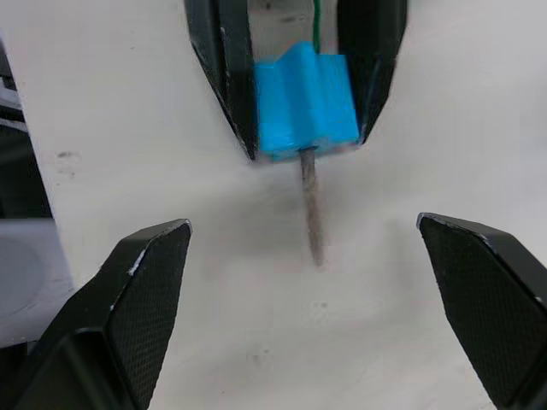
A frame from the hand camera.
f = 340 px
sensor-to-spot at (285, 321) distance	121 millimetres
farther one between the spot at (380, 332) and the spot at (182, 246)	the spot at (380, 332)
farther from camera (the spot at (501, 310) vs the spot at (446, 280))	the spot at (446, 280)
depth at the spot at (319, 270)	124 millimetres
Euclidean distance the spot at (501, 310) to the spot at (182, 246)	78 millimetres
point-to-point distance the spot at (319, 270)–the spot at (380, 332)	32 millimetres
